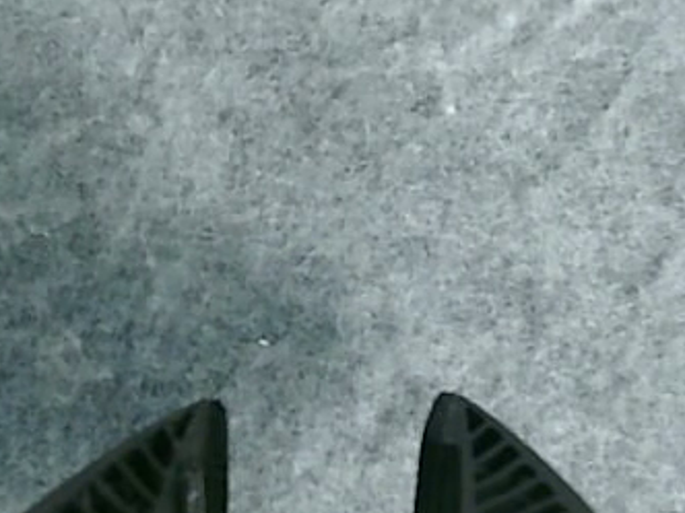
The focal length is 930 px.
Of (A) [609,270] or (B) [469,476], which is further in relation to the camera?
(A) [609,270]

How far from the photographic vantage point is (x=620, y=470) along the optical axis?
149 millimetres

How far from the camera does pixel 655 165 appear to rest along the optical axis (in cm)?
15.4

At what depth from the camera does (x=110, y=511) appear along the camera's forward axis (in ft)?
0.33

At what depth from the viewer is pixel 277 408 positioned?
0.15 metres

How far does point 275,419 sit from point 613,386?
5.4 centimetres

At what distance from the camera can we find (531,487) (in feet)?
0.36

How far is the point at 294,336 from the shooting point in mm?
150

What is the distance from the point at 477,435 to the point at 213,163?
0.06 metres

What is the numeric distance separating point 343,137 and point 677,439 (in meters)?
0.07

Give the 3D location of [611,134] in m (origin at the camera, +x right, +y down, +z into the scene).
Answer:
(0.044, -0.020, 0.155)

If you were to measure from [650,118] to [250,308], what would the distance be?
7.2cm

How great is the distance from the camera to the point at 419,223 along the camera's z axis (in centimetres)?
15.2

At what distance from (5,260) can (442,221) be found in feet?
0.24

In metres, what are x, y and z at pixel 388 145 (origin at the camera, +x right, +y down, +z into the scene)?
(0.008, -0.018, 0.154)

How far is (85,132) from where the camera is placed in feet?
0.51

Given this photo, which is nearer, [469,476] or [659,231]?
[469,476]

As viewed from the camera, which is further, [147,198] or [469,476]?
[147,198]

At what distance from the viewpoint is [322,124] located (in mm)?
154

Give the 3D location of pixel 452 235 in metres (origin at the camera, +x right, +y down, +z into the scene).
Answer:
(0.018, -0.003, 0.152)
